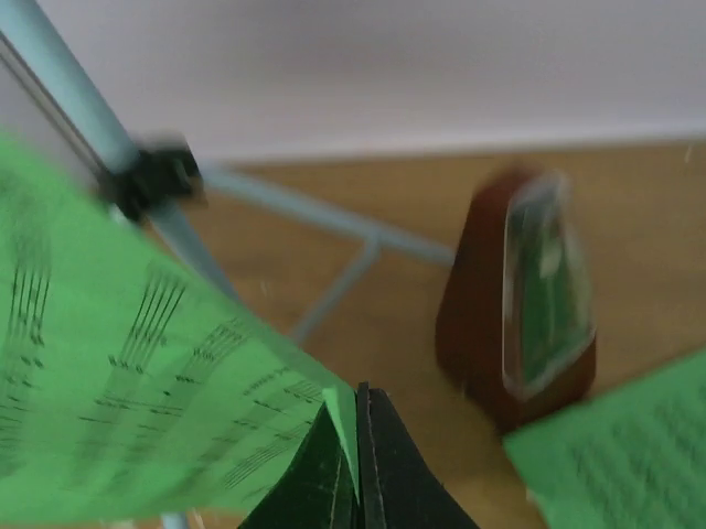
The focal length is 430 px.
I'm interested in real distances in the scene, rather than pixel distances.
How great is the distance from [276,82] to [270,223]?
0.216 m

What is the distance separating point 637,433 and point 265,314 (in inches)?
13.75

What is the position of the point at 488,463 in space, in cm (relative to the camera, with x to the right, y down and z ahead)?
(9.9, 14.7, 31.9)

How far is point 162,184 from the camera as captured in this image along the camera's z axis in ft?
0.772

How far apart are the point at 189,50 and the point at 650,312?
0.661 meters

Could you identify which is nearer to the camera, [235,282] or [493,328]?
[493,328]

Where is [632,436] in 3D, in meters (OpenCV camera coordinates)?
(0.198, 0.122, 0.304)

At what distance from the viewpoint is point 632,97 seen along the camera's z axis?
0.515 meters

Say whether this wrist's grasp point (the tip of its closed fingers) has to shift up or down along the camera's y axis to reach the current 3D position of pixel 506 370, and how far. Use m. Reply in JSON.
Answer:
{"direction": "down", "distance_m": 0.037}

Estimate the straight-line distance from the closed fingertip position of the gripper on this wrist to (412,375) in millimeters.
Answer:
298

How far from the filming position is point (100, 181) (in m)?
0.228

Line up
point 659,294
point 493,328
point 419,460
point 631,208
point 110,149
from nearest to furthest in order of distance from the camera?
1. point 419,460
2. point 110,149
3. point 493,328
4. point 659,294
5. point 631,208

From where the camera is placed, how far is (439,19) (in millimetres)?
507

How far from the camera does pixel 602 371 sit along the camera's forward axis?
34.5 cm

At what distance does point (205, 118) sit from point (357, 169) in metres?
0.288

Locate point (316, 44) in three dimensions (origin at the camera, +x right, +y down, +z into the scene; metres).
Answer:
(-0.051, -0.294, 0.569)

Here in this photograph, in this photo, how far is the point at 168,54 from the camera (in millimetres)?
638

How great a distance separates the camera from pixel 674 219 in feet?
1.405

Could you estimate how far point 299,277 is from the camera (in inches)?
19.61

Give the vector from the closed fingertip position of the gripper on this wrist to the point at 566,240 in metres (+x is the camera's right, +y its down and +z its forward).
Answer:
(0.123, -0.048, 0.154)

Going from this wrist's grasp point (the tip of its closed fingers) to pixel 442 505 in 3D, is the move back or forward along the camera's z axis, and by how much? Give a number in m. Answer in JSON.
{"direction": "back", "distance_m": 0.044}

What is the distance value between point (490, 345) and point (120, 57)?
70.0cm

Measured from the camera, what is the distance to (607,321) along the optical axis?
373 millimetres

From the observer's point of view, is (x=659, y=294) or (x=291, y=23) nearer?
(x=659, y=294)

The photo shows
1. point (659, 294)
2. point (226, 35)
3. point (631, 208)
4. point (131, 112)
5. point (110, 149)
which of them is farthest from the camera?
point (131, 112)

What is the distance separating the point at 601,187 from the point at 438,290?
227 millimetres

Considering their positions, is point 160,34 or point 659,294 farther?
point 160,34
